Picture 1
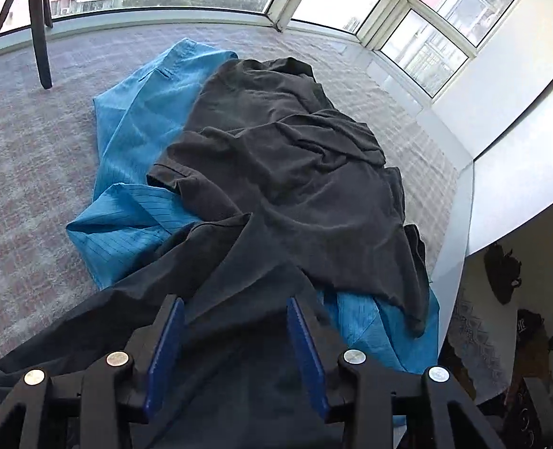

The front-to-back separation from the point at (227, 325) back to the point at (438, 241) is thirty-two centimetres.
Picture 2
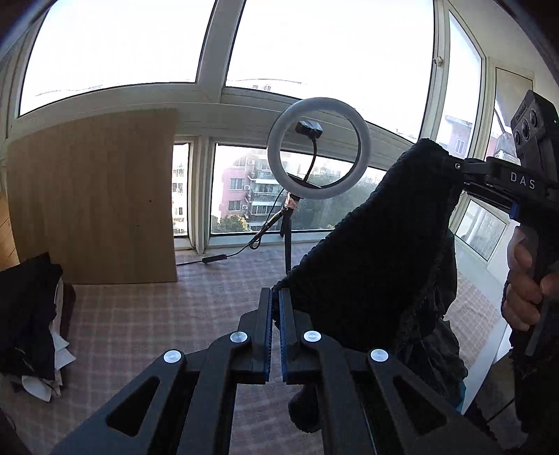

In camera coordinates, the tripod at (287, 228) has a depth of fifty-eight centimetres.
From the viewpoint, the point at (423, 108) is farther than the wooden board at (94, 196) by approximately thirty-four centimetres.
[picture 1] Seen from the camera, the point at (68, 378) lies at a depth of six centimetres.
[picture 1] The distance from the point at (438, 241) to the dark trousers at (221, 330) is forty-seven centimetres.
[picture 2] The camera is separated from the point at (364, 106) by sixty centimetres.
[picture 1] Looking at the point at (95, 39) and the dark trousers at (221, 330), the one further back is the point at (95, 39).
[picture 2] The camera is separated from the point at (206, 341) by thirty-seven centimetres.
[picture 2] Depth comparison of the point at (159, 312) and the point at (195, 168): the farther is the point at (195, 168).
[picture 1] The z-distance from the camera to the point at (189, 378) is sixteen centimetres.
